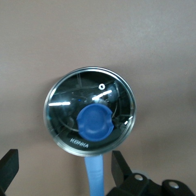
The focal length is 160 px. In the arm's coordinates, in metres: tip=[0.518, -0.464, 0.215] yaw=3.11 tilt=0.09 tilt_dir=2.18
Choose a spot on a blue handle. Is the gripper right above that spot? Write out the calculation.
Blue handle: at (95, 177)
Where the gripper would land: (65, 120)
Gap right in the image ≈ 0.056 m
Gap up in the image ≈ -0.119 m
Image right, in the arm's axes = (cos(yaw), sin(yaw)) = (cos(3.11), sin(3.11)) = (-1.000, 0.032)
Image up, in the arm's axes = (-sin(yaw), cos(yaw)) = (-0.032, -1.000)
Move = gap right × image right + gap up × image up = 0.056 × (-1.000, 0.032) + (-0.119) × (-0.032, -1.000) = (-0.052, 0.121) m
Goal = tip + move = (0.518, -0.464) + (-0.052, 0.121) = (0.466, -0.343) m
Length of the move = √((-0.052)² + 0.121²) = 0.132 m
Lined up (within 0.02 m)? 0.132 ≥ 0.02, so no
